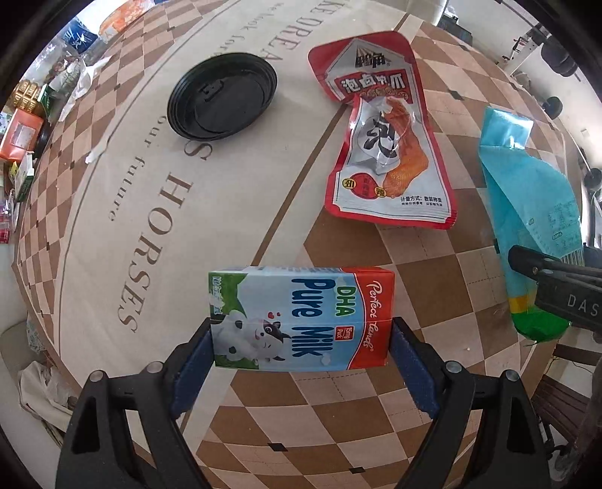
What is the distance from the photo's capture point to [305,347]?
0.108 meters

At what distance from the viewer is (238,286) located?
105 millimetres

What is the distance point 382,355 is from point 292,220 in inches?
4.41

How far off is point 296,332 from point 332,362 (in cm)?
2.6

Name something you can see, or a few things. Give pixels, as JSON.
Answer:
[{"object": "brown chair", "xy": [564, 399]}, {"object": "black round lid", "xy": [222, 98]}, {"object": "red snack pouch", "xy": [384, 143]}, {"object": "checkered tablecloth", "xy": [113, 188]}]

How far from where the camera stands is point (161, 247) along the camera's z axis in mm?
176

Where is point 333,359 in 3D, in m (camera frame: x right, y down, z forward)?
(0.015, 0.053, 0.110)

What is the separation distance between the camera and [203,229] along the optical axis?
17.4 centimetres

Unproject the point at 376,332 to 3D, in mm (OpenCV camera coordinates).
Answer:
(37, 39, 108)

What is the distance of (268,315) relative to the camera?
4.16 inches

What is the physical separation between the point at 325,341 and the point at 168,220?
0.164m

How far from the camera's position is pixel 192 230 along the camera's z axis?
0.175m

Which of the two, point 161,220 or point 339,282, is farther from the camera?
point 161,220

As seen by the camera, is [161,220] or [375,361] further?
[161,220]

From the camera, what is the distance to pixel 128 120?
0.185 metres

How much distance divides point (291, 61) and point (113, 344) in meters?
0.362

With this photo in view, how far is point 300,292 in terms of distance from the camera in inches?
4.12
